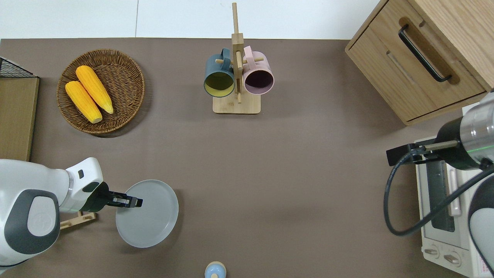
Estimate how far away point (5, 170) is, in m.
0.46
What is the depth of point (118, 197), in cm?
65.9
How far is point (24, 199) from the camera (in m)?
0.45
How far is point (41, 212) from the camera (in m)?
0.46
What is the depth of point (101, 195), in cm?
61.1
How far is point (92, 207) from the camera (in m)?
0.60
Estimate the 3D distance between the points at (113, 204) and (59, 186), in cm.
15.5
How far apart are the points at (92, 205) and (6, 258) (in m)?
0.18
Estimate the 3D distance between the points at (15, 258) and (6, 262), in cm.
2.2
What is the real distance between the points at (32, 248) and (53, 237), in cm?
3.5
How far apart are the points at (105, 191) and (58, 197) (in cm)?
10.5
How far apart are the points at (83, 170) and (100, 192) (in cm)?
7.1
